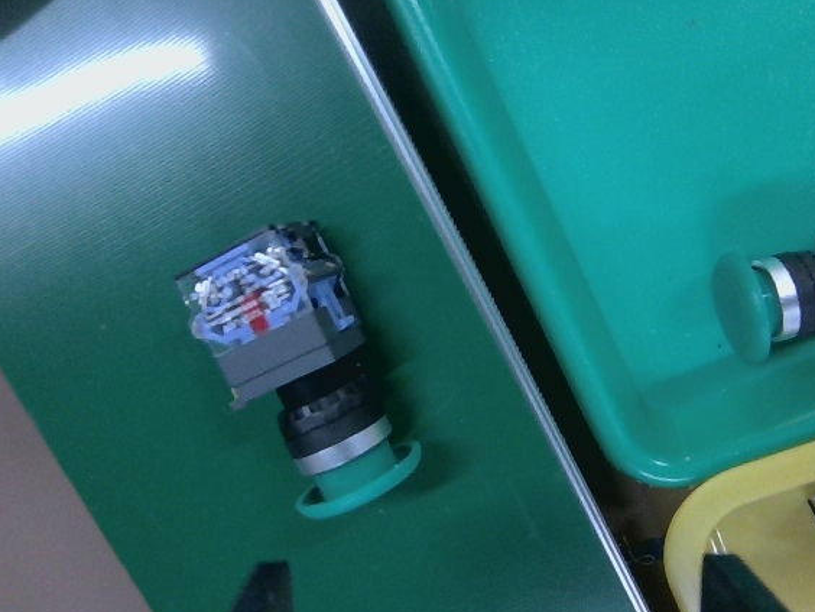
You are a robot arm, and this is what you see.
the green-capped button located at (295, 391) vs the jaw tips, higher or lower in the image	higher
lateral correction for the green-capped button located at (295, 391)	left
